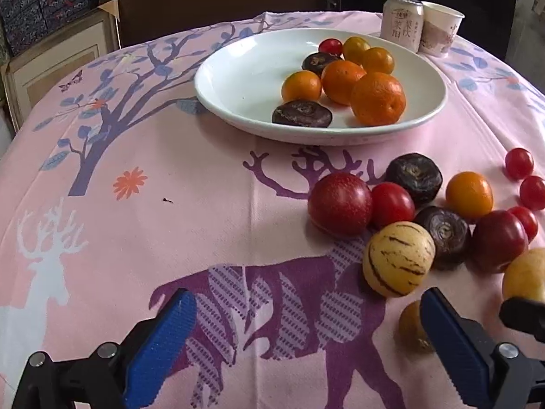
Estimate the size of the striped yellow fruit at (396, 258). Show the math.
Real span ~ 4.0 cm
Edges: (376, 291), (418, 224)
Apparent span = sqrt((418 - 376)**2 + (291 - 224)**2) = 79 px
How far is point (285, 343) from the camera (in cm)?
13.7
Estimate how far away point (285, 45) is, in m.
0.33
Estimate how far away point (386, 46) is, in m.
0.32
